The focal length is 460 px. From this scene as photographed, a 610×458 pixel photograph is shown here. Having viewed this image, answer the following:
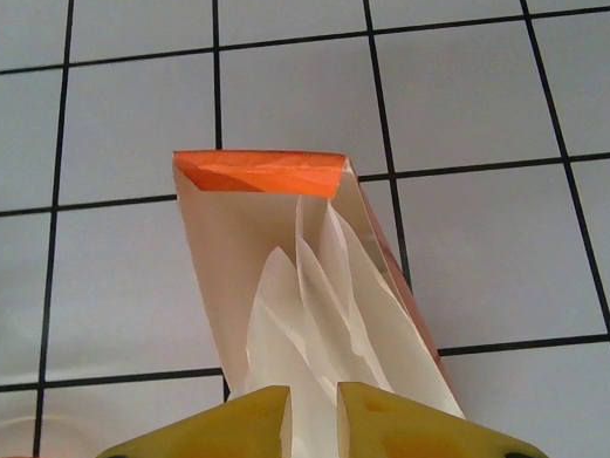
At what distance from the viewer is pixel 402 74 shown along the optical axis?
28.7 cm

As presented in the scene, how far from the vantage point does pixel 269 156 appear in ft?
0.429

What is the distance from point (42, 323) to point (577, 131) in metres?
0.324

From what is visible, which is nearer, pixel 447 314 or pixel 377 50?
pixel 447 314

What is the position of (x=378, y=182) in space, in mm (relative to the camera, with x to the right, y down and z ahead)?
(42, -27, 267)

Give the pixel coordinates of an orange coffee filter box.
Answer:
(259, 175)

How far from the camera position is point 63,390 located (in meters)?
0.241

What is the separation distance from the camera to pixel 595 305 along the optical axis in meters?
0.240

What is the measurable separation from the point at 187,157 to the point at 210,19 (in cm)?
21.0

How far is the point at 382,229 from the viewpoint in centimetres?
25.8

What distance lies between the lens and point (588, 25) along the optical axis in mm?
291

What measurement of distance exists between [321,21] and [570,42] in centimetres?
15.6

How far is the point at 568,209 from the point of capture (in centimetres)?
25.6

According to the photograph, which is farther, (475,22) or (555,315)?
(475,22)

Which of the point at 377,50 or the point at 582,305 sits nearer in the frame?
the point at 582,305

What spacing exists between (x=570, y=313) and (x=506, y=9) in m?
0.193

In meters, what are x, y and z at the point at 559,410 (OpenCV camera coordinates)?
(0.126, 0.090, 0.226)

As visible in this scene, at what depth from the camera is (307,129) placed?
0.279 meters
